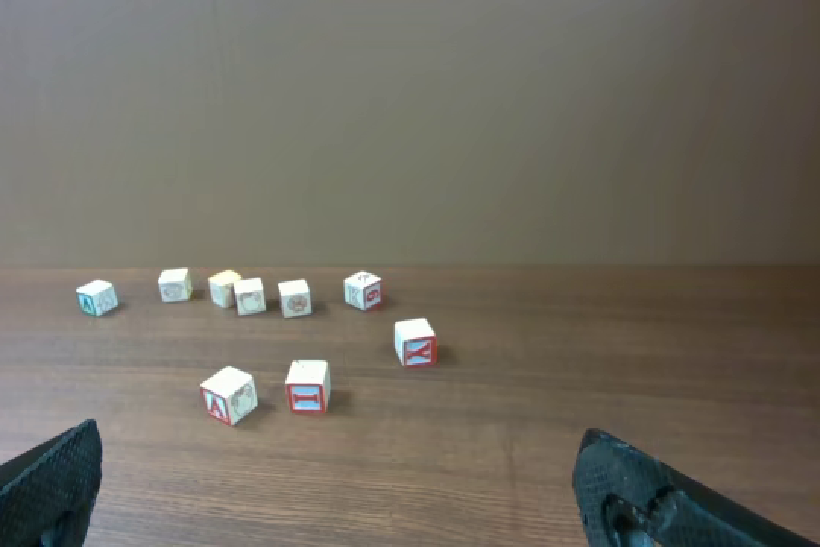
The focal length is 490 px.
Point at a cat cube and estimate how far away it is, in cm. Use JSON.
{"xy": [415, 341], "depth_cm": 42.0}
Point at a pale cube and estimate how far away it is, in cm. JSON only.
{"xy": [293, 289], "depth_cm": 51.9}
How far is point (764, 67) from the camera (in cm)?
47.8
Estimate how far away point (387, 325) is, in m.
0.490
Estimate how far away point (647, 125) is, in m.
0.515
